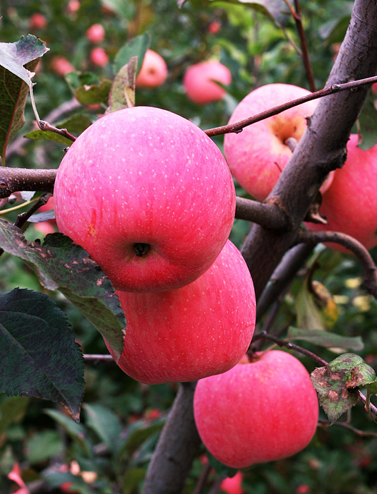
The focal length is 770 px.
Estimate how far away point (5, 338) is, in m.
0.392
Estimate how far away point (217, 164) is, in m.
0.371
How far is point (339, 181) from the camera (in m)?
0.559
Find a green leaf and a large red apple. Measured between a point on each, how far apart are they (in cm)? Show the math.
Green leaf: pixel (326, 339), depth ≈ 58.2 cm
Large red apple: pixel (145, 198), depth ≈ 34.7 cm
Offset in the image plane ≈ 15.5 cm
Depth offset = 58.2 - 34.7 = 23.5 cm
Distance = sqrt(offset in the image plane^2 + depth offset^2) = sqrt(15.5^2 + 23.5^2) = 28.2 cm
